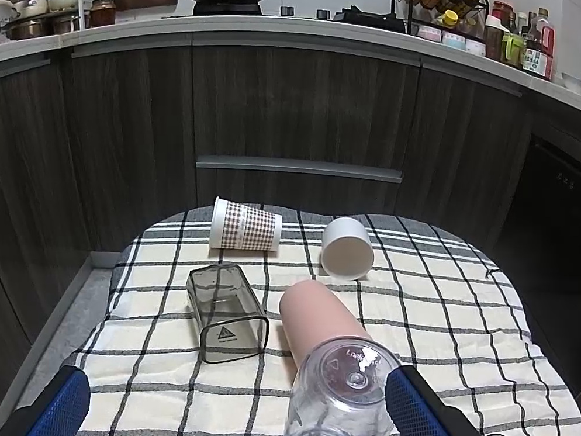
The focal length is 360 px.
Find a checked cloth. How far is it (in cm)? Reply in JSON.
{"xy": [182, 431], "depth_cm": 28.4}
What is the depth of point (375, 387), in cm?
18.0
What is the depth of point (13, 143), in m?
0.688
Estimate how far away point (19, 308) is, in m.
0.781
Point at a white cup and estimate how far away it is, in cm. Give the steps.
Location: (347, 249)
Endpoints: (346, 217), (346, 280)
Span in pixels = 280 - 217 = 63 px
True span ≈ 8.3 cm
Distance from the camera = focal length · true span / span in pixels = 360 · 8.3 / 63 = 47.4 cm
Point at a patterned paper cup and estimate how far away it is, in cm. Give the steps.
Location: (244, 233)
Endpoints: (211, 223), (281, 232)
Span in pixels = √((281 - 211)² + (232 - 223)²) = 71 px
True span ≈ 9.4 cm
Distance from the camera = focal length · true span / span in pixels = 360 · 9.4 / 71 = 47.7 cm
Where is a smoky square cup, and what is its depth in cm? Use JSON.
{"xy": [224, 320], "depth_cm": 31.6}
